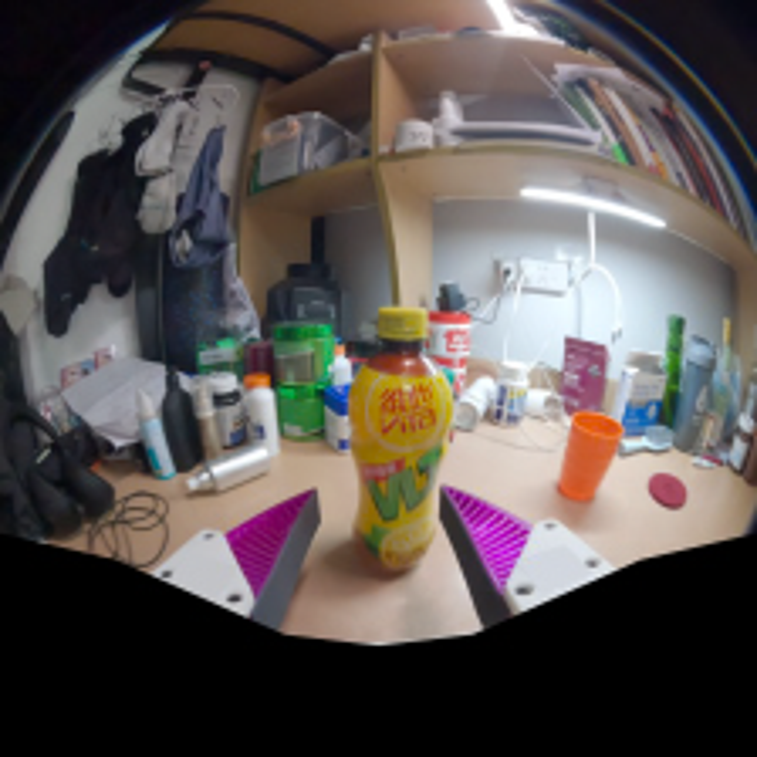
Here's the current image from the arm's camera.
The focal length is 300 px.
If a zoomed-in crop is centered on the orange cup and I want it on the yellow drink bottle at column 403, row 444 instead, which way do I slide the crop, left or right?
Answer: Left
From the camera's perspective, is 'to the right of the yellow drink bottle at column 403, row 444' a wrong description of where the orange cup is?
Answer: No
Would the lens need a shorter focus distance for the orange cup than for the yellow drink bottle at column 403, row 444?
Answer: No
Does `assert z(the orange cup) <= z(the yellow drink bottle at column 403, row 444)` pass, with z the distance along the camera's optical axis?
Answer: No
